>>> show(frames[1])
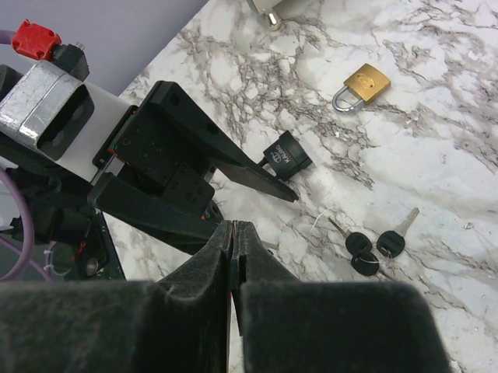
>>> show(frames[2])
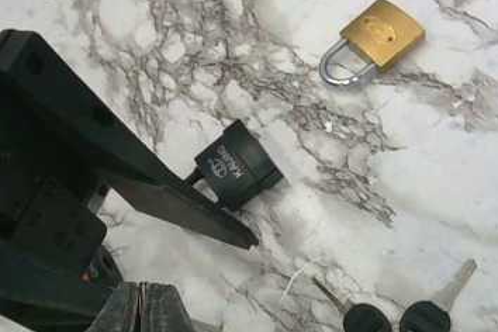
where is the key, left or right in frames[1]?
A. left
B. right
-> B.
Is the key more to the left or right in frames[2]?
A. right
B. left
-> A.
